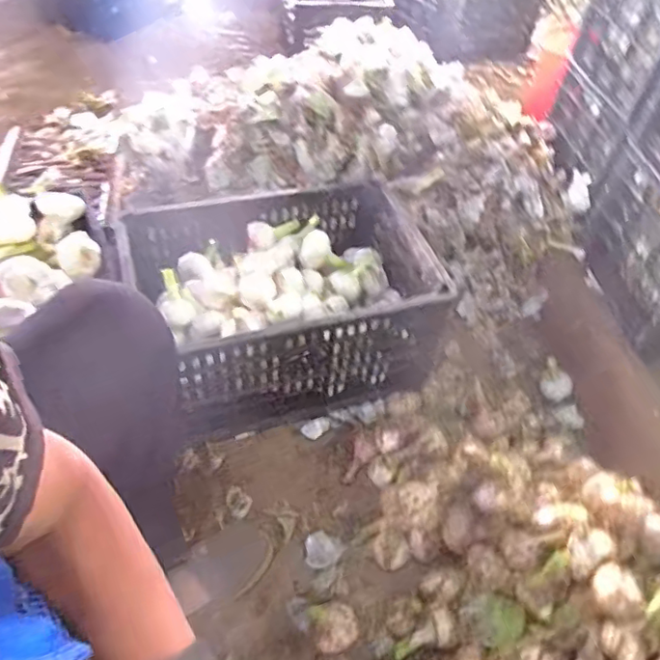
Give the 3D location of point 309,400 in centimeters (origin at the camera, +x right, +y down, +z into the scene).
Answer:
(-3.2, 11.0, 89.0)

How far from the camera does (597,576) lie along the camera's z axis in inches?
24.29

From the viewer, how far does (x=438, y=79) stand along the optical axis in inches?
43.62

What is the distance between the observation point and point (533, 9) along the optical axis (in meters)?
1.944

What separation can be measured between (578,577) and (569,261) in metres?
0.613

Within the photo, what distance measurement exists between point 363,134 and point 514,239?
1.166 feet

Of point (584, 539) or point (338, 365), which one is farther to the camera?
point (338, 365)

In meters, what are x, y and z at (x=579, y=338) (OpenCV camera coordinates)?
(0.437, 0.014, 1.010)

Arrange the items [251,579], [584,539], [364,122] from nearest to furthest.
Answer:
1. [584,539]
2. [251,579]
3. [364,122]

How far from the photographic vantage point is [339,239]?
1.052 m

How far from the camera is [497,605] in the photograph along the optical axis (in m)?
0.671

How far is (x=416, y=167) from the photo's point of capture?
1085 millimetres

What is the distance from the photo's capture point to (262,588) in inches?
28.76

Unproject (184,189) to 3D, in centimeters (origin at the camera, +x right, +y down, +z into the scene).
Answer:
(-27.4, -26.5, 108.5)

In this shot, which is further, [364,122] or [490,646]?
[364,122]

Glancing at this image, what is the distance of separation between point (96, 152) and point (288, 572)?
2.597 ft

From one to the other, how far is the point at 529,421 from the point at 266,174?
0.647 m

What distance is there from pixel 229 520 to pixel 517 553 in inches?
14.85

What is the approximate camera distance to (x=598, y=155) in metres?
1.100

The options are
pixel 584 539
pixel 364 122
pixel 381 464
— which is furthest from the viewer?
pixel 364 122

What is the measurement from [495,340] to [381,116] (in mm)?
473

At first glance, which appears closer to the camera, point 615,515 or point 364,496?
point 615,515

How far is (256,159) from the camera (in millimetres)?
1086
